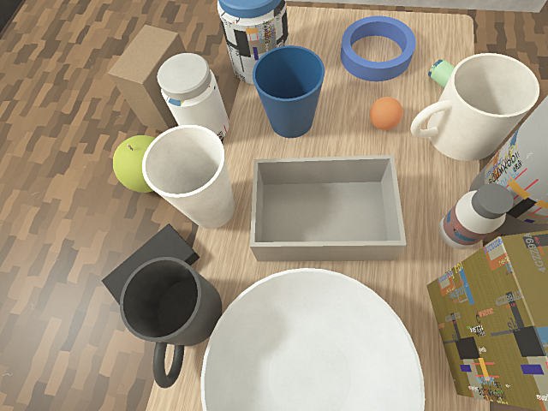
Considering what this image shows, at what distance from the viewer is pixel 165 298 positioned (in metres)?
0.393

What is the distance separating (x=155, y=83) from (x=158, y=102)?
2.4 cm

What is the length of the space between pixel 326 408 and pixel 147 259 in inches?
9.31

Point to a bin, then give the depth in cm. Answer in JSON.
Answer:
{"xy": [326, 209], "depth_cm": 42.0}

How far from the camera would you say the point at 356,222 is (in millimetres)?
410

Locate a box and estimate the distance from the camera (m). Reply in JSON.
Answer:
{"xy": [143, 75], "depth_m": 0.404}

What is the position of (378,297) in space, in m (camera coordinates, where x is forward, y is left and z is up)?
(0.327, -0.095, -0.084)

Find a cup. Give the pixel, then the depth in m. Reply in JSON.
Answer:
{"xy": [189, 170], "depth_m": 0.404}

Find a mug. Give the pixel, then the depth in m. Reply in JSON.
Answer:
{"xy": [485, 93], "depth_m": 0.434}

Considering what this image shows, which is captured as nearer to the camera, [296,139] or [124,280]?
[124,280]

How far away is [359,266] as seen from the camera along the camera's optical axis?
39.2cm

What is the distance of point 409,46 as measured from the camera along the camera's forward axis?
1.583 ft

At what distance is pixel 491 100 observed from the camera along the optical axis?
43.6cm

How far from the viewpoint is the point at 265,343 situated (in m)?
0.363

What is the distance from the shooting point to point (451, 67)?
0.460 m

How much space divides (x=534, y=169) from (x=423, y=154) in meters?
0.147

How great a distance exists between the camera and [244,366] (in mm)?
349

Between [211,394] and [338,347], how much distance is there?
12.9 centimetres

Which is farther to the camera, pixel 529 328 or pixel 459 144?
pixel 459 144

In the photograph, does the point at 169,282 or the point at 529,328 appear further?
the point at 169,282

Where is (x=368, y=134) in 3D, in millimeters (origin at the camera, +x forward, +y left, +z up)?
(460, -121, 91)
